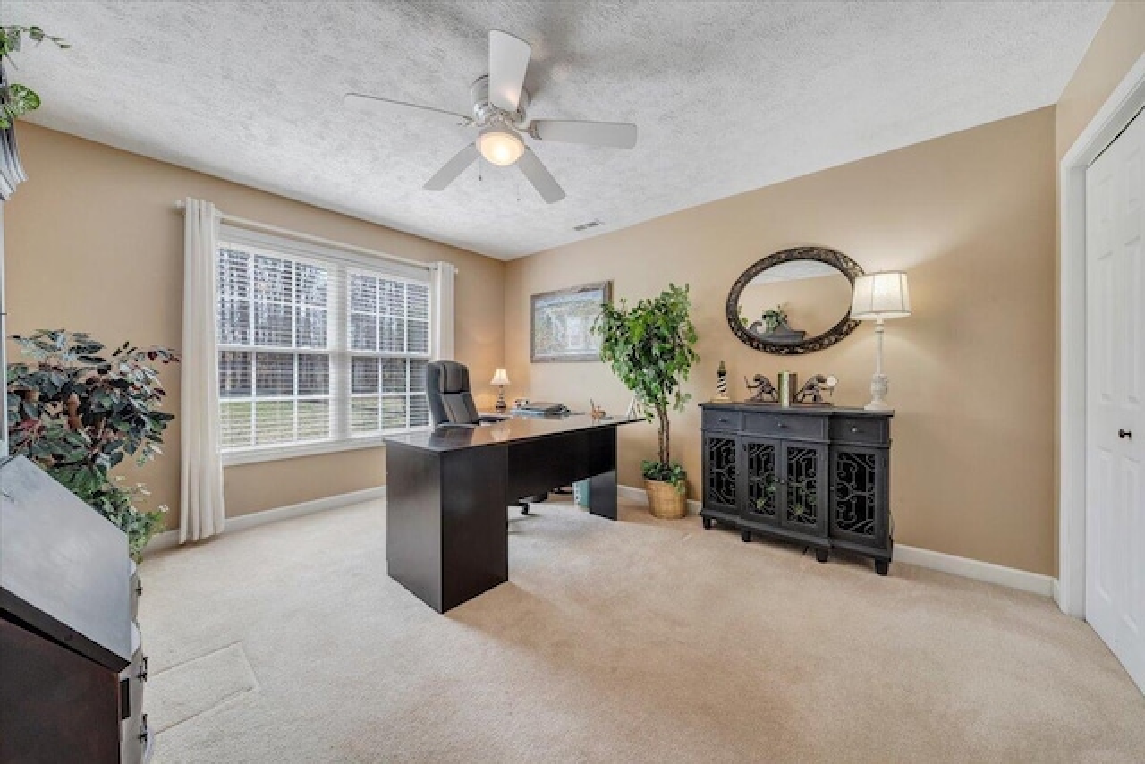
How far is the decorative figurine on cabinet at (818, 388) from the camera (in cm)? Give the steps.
Edge pixels: (793, 401), (838, 380)
True span ≈ 33.9 cm
Apparent span = √((838 - 793)² + (401 - 380)²) = 50 px
Focal length ≈ 440 px
Depth = focal length × true span / apparent span = 440 × 33.9 / 50 = 298.3 cm
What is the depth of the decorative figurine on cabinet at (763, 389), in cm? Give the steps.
Edge pixels: (746, 387), (777, 387)
True span ≈ 22.9 cm
Apparent span = 777 - 746 = 31 px
Depth = focal length × true span / apparent span = 440 × 22.9 / 31 = 325.0 cm
